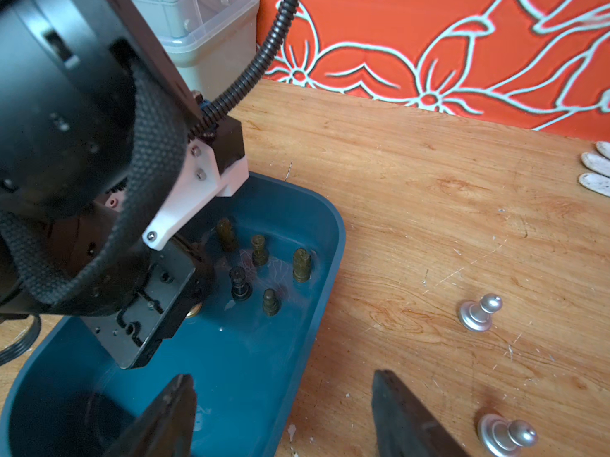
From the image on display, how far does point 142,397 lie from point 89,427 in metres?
0.038

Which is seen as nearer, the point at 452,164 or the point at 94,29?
the point at 94,29

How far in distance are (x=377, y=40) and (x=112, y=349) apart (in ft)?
1.687

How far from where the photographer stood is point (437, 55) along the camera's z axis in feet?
1.453

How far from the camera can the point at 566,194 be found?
360mm

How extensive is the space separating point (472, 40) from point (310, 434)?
0.503m

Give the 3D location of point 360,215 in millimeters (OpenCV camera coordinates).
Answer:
(63, -14, 333)

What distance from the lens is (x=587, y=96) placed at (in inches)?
16.38

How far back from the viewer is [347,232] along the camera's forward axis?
1.043 ft

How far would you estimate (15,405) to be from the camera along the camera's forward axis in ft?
0.505

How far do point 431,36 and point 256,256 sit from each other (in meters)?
0.406

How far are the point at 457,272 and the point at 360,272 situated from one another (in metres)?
0.096

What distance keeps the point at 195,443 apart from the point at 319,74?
0.539 meters

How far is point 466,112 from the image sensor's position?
47.8cm

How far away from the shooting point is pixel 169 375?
0.728 ft

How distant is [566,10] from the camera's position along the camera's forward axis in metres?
0.367

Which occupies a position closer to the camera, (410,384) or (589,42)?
(410,384)

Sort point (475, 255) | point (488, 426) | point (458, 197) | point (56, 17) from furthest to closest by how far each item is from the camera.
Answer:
point (458, 197), point (475, 255), point (488, 426), point (56, 17)

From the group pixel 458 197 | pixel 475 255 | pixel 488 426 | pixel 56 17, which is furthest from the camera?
pixel 458 197

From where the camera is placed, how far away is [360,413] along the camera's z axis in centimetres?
21.6

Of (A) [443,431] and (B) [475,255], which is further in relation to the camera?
(B) [475,255]

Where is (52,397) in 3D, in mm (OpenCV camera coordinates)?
(-176, 110, 179)

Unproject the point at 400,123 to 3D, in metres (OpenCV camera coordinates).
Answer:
(0.146, -0.152, 0.445)
